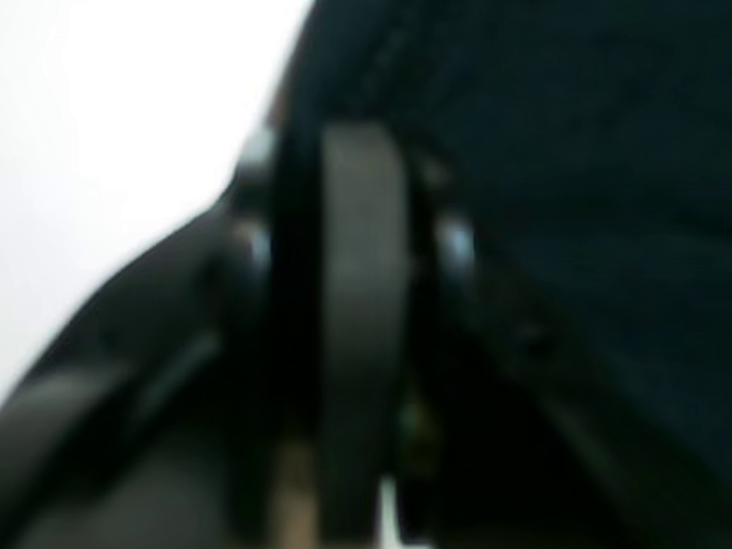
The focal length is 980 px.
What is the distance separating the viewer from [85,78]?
12.3cm

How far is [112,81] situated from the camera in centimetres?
12.5

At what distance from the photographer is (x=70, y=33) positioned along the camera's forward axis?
124mm

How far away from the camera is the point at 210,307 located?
9.2cm

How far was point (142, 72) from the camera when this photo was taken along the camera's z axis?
0.126 m

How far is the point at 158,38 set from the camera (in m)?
0.128

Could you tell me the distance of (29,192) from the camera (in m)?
0.119

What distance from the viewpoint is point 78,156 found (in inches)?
4.77
